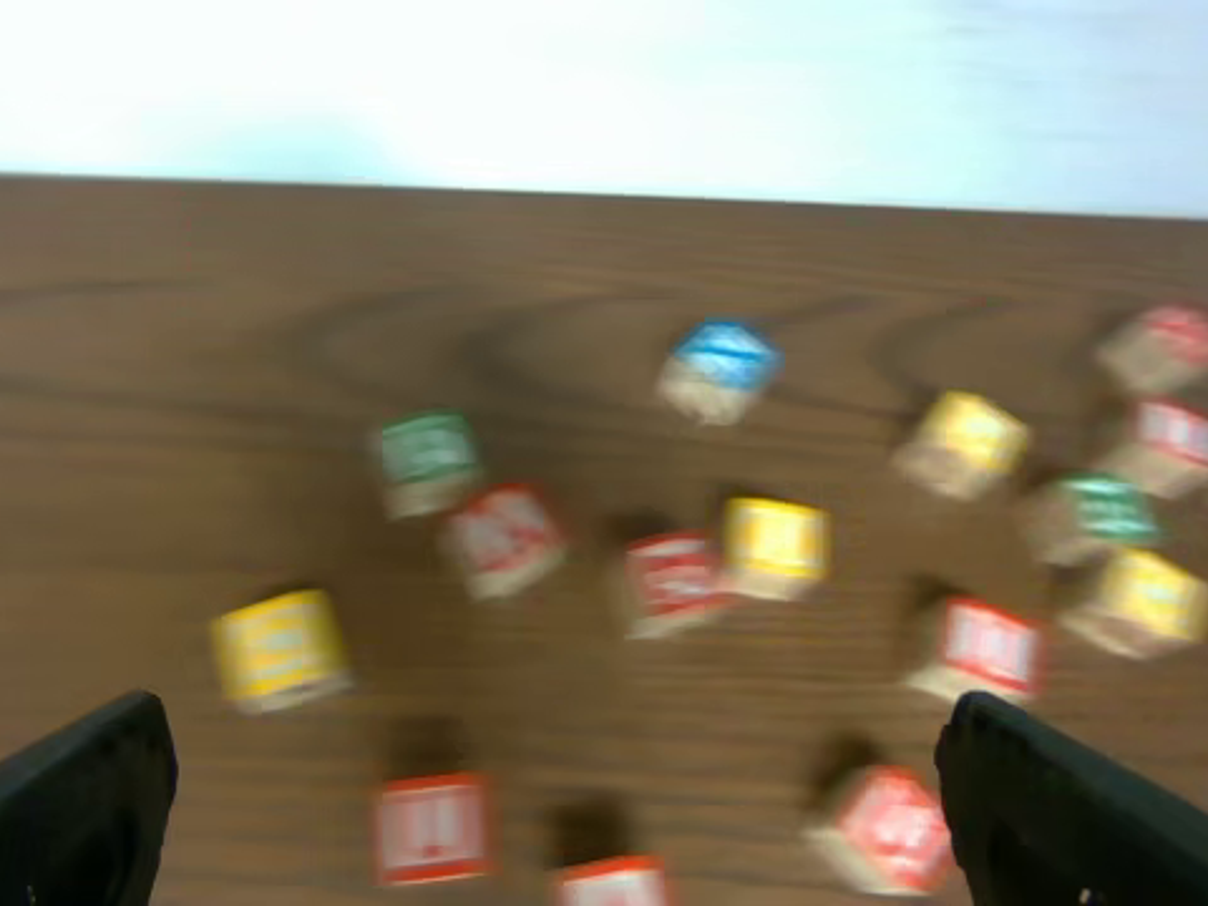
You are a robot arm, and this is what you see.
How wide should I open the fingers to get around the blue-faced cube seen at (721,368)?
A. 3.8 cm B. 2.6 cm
A. 3.8 cm
